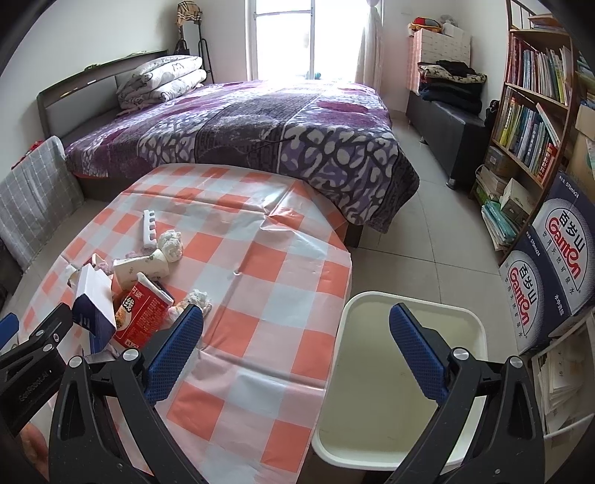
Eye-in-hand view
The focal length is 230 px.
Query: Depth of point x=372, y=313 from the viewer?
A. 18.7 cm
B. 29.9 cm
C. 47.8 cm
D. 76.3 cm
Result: B
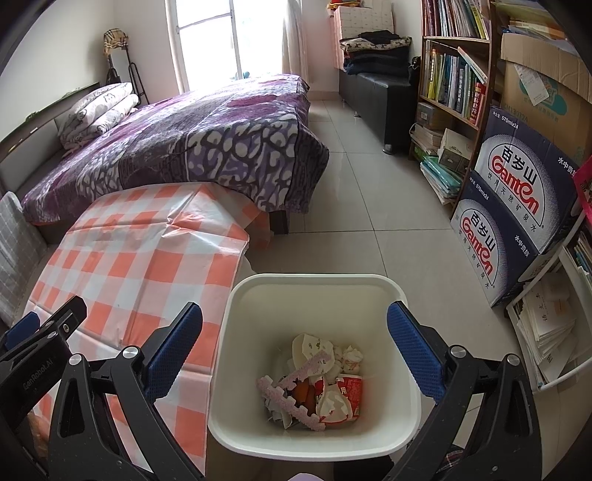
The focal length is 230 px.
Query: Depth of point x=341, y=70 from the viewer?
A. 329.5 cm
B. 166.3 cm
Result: B
